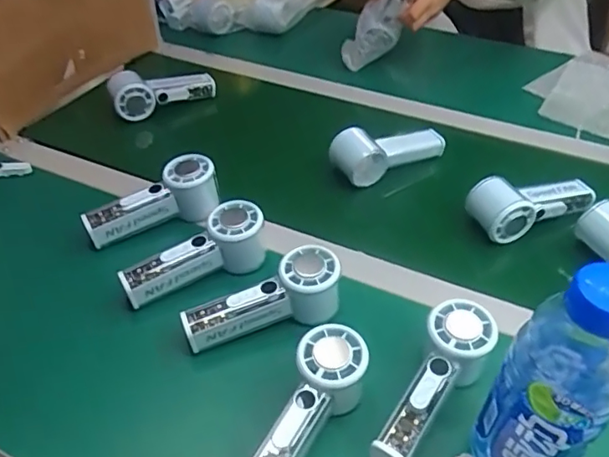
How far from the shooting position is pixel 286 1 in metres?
0.999

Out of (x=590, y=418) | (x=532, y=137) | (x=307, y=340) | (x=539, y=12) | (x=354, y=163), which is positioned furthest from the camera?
(x=539, y=12)

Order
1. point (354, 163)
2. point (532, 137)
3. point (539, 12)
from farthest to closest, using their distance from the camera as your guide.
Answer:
point (539, 12) → point (532, 137) → point (354, 163)

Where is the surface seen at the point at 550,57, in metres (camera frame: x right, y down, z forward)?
(0.434, -0.302, 0.967)

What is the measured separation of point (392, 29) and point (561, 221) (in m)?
0.419

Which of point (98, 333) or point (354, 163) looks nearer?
point (98, 333)

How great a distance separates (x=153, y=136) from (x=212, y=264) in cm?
35.3

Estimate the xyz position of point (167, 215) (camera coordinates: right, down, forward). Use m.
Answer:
(-0.156, -0.015, 0.624)

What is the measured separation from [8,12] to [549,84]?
0.768m

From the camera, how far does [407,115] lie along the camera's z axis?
0.798 meters

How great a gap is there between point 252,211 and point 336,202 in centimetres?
18.8

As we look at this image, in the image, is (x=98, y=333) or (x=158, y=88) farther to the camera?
(x=158, y=88)

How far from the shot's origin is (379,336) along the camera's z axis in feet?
1.827

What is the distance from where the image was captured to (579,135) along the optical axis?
779 mm

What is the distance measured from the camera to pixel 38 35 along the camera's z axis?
0.732 metres

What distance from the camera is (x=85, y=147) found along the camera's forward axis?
0.874 m

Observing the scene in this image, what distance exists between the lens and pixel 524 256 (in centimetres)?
63.3

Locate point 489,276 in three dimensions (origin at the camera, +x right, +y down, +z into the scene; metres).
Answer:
(0.222, 0.058, 0.658)

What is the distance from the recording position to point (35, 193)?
2.262 ft

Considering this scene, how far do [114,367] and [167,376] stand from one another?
0.196 ft

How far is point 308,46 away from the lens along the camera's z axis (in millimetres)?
1030

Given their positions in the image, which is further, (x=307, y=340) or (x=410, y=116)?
(x=410, y=116)

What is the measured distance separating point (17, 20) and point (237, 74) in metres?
0.337
